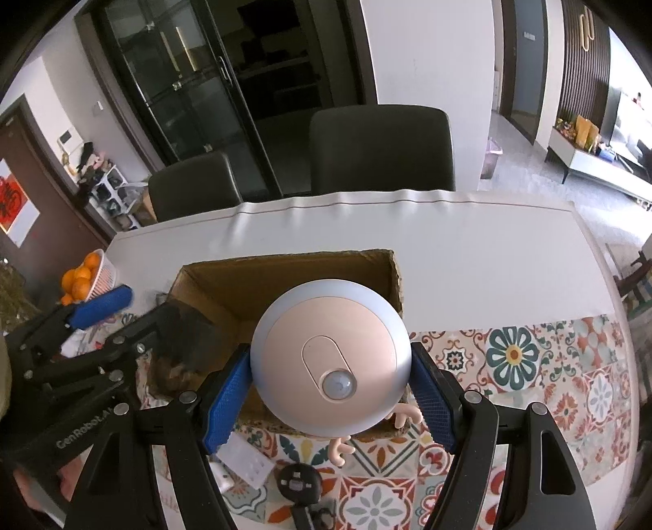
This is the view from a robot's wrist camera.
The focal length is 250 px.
closer to viewer the point at (505, 296) vs the box at (285, 269)	The box at (285, 269)
depth reading for the sensor light at (330, 355)	9 cm
the point at (153, 134) distance from viewpoint	120 cm
measured depth of the point at (247, 151)	145 cm
the point at (156, 311) camera depth	12 cm
